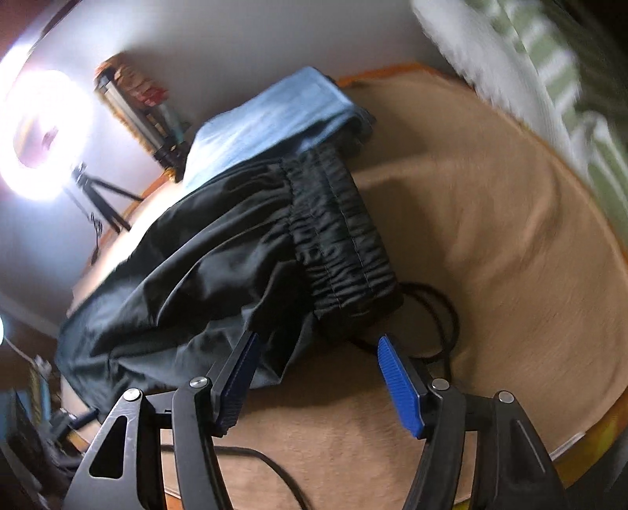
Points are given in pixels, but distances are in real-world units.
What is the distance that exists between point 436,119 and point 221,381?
1.067 ft

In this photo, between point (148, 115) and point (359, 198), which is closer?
point (359, 198)

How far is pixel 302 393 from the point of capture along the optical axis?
0.162 metres

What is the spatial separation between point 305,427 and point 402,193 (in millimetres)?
206

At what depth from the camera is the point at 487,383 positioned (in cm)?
11.8

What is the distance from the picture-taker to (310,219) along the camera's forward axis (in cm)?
16.7

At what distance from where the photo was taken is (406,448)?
0.394 feet

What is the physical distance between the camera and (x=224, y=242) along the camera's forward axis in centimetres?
17.7

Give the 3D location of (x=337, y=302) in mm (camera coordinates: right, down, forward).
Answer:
(13, 17, 142)

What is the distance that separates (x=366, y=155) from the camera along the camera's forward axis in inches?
9.38

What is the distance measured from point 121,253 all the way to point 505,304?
23.34 inches

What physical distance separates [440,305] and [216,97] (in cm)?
49.8

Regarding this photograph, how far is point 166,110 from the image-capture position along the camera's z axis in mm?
319

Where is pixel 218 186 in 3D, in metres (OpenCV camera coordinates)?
(-0.088, -0.078, 0.201)

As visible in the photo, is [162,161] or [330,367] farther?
[162,161]

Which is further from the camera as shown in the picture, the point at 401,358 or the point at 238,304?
the point at 238,304

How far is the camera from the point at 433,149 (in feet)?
0.694
